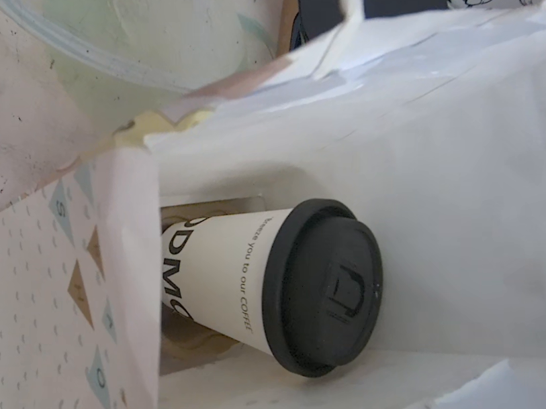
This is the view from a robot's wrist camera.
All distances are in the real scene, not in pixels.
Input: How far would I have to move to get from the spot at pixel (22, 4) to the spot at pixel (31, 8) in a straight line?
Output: 0.3 inches.
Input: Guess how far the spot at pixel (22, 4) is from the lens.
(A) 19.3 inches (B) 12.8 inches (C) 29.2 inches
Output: B
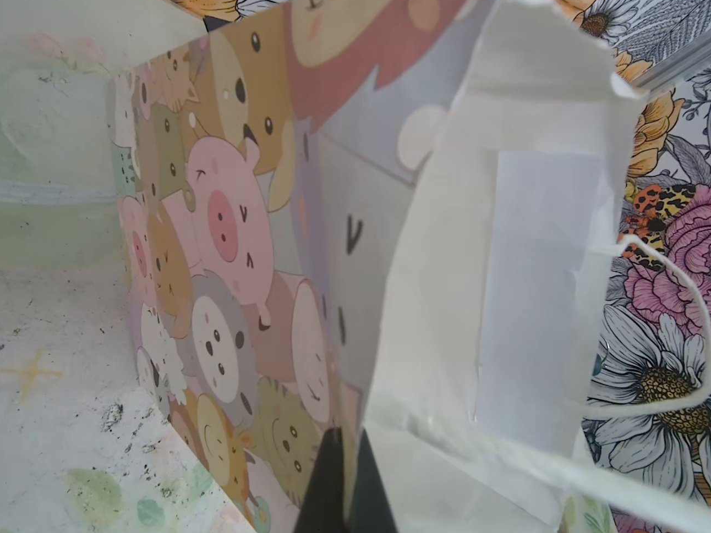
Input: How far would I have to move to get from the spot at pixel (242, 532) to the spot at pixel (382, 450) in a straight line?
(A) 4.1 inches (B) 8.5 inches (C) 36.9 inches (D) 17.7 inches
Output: B
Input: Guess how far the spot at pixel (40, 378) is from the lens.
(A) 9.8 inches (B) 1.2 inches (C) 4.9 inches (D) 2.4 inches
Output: A
